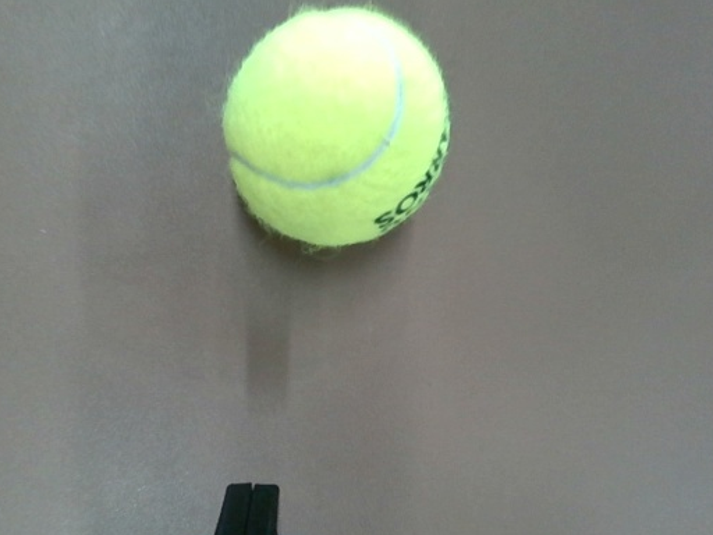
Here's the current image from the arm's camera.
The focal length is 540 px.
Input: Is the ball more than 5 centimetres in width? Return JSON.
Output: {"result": true}
